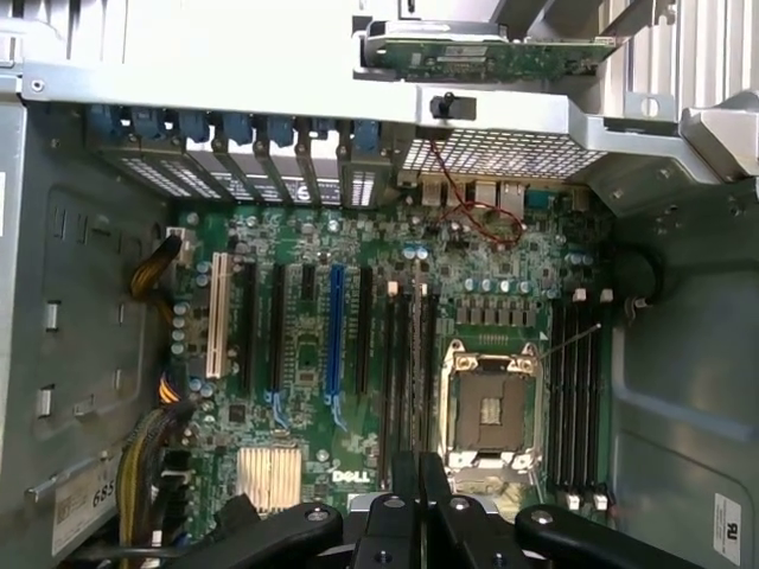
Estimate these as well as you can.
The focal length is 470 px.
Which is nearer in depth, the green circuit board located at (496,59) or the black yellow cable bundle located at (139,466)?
The black yellow cable bundle

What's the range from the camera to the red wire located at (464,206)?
~33.6 cm

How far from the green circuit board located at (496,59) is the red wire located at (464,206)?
~9.9 cm

